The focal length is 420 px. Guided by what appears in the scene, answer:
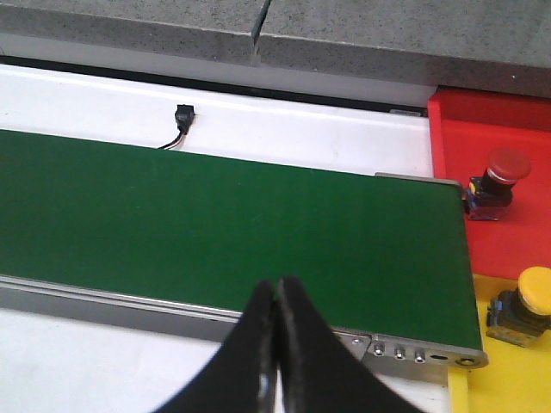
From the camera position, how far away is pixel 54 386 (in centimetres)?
33.3

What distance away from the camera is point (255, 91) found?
54.8cm

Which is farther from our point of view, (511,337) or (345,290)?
(511,337)

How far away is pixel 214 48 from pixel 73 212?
0.826ft

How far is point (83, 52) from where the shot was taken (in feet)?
1.813

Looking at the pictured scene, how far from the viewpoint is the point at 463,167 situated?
0.474 m

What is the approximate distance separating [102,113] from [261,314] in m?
0.497

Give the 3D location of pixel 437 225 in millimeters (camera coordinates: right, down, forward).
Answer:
(130, 23, 347)

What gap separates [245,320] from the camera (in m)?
0.090

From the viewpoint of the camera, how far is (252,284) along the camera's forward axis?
0.316 meters

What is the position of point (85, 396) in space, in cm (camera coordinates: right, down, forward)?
(-15.0, 15.4, 33.0)

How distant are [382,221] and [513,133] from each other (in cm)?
26.5

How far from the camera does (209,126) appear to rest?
20.11 inches

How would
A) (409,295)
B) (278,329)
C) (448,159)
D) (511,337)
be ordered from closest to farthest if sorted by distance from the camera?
(278,329), (409,295), (511,337), (448,159)

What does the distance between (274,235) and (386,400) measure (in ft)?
0.916

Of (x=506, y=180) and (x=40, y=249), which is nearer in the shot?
(x=40, y=249)

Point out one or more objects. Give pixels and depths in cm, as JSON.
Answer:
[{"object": "yellow tray", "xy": [499, 379], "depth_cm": 33.8}, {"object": "red tray", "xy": [516, 237], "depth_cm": 41.8}]

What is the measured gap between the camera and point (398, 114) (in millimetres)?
527
